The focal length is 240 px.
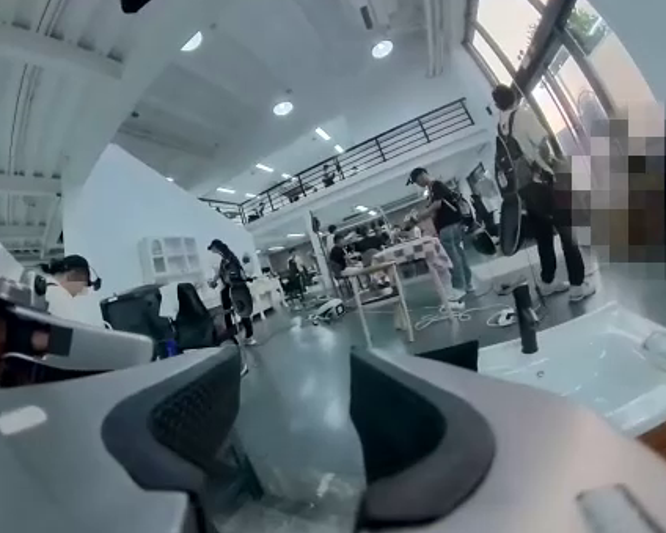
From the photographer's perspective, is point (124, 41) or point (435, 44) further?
point (435, 44)

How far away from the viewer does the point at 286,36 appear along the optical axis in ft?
11.761

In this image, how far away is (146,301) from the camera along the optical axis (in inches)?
70.08

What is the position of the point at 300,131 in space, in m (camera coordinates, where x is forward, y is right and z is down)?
(6.689, -0.917, -4.250)

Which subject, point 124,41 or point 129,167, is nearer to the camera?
point 124,41

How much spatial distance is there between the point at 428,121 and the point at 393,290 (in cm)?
568.0

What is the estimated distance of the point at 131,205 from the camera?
8.971 feet

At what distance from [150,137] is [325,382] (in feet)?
24.470

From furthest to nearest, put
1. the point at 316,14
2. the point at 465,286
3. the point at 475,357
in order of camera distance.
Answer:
the point at 316,14 → the point at 465,286 → the point at 475,357

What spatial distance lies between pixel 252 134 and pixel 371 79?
3.898 m

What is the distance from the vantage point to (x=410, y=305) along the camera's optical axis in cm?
292.9

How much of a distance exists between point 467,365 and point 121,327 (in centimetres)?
258.9

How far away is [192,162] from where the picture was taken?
6672mm

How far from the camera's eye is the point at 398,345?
1982mm

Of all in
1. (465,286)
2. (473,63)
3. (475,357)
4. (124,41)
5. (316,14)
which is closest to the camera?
(475,357)

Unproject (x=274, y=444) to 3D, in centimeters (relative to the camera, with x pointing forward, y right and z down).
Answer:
(114.6, -28.1, 98.1)

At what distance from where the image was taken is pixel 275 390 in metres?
1.773

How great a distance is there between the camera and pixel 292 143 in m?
7.116

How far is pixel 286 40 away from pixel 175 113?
3.467 meters

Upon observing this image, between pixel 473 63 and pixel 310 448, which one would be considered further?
pixel 473 63

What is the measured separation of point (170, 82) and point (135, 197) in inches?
128.69

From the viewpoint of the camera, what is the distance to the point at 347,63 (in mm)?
4695

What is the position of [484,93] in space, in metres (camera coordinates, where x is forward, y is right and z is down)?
(4.271, 3.670, -3.747)
